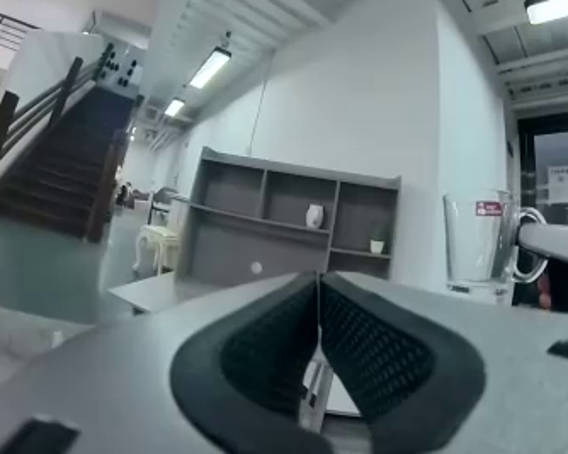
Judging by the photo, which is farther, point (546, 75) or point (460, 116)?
point (546, 75)

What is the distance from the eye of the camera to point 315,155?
1.663 meters

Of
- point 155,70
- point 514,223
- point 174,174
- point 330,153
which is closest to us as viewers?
point 514,223

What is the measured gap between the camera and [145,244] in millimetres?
2508

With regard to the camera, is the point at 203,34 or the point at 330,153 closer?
the point at 330,153

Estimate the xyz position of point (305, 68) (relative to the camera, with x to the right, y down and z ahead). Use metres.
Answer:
(0.160, -1.356, 1.923)

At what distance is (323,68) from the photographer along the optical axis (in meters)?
1.697

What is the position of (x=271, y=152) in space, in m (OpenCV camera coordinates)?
(-0.120, -0.642, 2.169)

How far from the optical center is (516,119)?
2.392m

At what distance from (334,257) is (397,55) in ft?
3.844

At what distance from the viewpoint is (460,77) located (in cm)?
107.8

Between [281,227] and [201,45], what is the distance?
2.866 m

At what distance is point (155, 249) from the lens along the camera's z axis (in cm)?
254.4

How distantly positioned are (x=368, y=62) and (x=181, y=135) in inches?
187.29

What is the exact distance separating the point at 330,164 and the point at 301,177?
1.491 ft

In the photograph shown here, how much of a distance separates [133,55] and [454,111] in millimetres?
8448

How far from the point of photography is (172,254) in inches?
97.30

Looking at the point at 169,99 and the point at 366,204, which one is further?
the point at 169,99

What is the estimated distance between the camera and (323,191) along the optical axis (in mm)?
1145

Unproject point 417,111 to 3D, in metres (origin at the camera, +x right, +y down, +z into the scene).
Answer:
(0.646, -0.534, 1.039)

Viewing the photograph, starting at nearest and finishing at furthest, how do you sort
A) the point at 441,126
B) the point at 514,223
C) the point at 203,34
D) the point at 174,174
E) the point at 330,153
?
1. the point at 514,223
2. the point at 441,126
3. the point at 330,153
4. the point at 203,34
5. the point at 174,174

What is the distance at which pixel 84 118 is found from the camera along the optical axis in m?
4.211

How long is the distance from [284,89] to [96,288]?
7.600 feet
